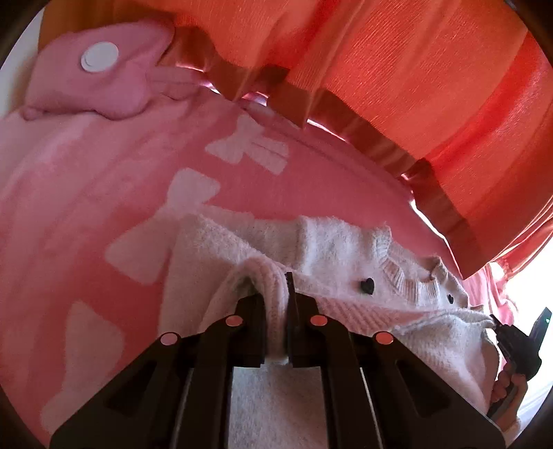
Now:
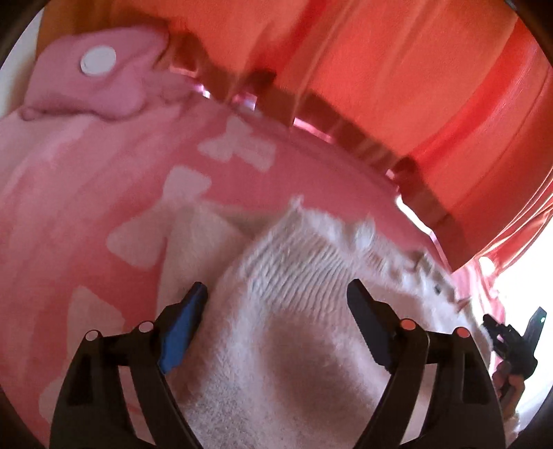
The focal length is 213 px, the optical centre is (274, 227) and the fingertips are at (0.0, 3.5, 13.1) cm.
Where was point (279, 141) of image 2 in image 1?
[292, 141]
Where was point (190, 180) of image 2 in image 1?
[197, 184]
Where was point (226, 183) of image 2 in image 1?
[235, 187]
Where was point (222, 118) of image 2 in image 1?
[232, 117]
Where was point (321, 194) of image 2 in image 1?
[336, 199]
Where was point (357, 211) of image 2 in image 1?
[373, 217]
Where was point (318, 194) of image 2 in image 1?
[334, 199]
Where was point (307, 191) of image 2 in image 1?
[322, 196]
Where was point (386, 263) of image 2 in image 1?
[403, 273]
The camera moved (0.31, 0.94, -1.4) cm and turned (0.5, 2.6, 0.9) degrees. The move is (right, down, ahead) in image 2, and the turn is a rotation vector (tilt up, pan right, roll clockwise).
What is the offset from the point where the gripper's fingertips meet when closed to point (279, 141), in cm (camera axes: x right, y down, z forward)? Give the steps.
In image 1: (292, 141)
Lens distortion: small
With the camera's turn undone = (292, 141) rotated by (-0.5, -2.6, -0.9) degrees = (281, 143)
Disparity in x = 281 - 279 = 2 px, too small to triangulate
Estimated depth ~ 29.5 cm
Right of the camera ~ 0.7 cm
Down from the camera ~ -12.6 cm
From the fingertips = (right, down, depth) - fingertips = (0.7, -12.6, 29.5) - (0.0, 3.5, 13.1) = (0.7, -16.1, 16.4) cm
Would closing now pinch that exact spot? no
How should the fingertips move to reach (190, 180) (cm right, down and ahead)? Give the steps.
In image 1: (197, 184)
Lens distortion: small
With the camera's turn undone = (197, 184) rotated by (-0.5, -2.6, -0.9) degrees = (185, 186)
Disparity in y = 186 - 180 = 6 px, too small to triangulate
Estimated depth ~ 18.2 cm
Right of the camera ~ -7.7 cm
Down from the camera ~ -4.3 cm
From the fingertips = (right, down, depth) - fingertips = (-7.7, -4.3, 18.2) - (0.0, 3.5, 13.1) = (-7.7, -7.8, 5.1) cm
Would closing now pinch that exact spot? no
